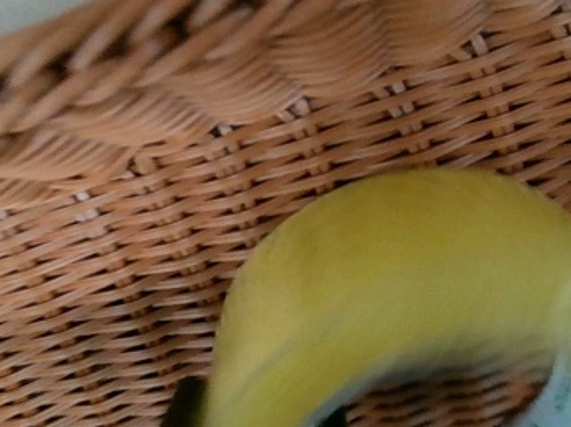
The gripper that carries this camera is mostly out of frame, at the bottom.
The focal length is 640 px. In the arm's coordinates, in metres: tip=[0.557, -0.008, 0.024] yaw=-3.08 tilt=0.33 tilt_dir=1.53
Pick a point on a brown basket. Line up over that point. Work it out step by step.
Brown basket: pixel (15, 226)
Where the gripper would land: (258, 416)
Gap right in the picture ≈ -0.065 m
Gap up in the picture ≈ 0.044 m
Picture right, in the arm's axes = (cos(yaw), sin(yaw)) = (cos(-3.08), sin(-3.08)) = (-0.998, -0.062)
Picture up, in the arm's axes = (-sin(yaw), cos(yaw)) = (0.062, -0.998)
Move = gap right * picture right + gap up * picture up = -0.065 * (-0.998, -0.062) + 0.044 * (0.062, -0.998) = (0.068, -0.040) m
Target = tip + move = (0.557, -0.008) + (0.068, -0.040) = (0.625, -0.048) m
Distance to move = sqrt(0.068^2 + (-0.040)^2) = 0.079 m
Already lined up (within 0.02 m)? 0.079 >= 0.02, so no
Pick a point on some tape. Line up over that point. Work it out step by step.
Tape: pixel (418, 272)
Where the gripper would land: (258, 416)
Gap right in the picture ≈ 0.035 m
Gap up in the picture ≈ 0.055 m
Picture right, in the arm's axes = (cos(yaw), sin(yaw)) = (cos(-3.08), sin(-3.08)) = (-0.998, -0.062)
Picture up, in the arm's axes = (-sin(yaw), cos(yaw)) = (0.062, -0.998)
Move = gap right * picture right + gap up * picture up = 0.035 * (-0.998, -0.062) + 0.055 * (0.062, -0.998) = (-0.032, -0.057) m
Target = tip + move = (0.557, -0.008) + (-0.032, -0.057) = (0.525, -0.065) m
Distance to move = sqrt((-0.032)^2 + (-0.057)^2) = 0.065 m
Already lined up (within 0.02 m)? 0.065 >= 0.02, so no
